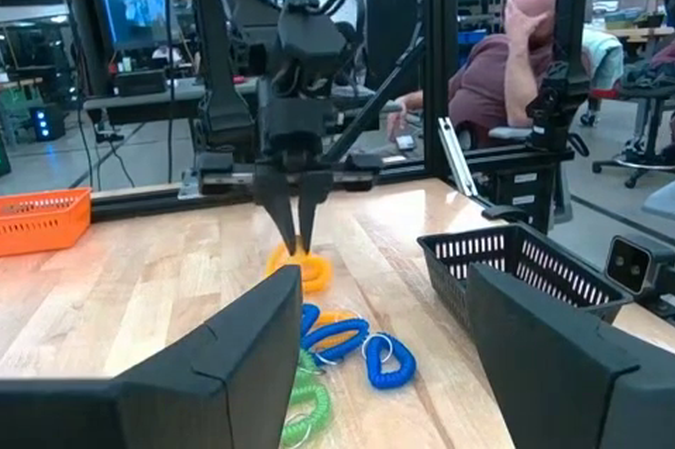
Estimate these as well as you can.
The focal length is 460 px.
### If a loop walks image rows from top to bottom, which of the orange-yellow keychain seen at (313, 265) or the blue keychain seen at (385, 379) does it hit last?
The blue keychain.

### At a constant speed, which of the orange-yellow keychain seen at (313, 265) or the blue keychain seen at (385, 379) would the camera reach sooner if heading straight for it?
The blue keychain.

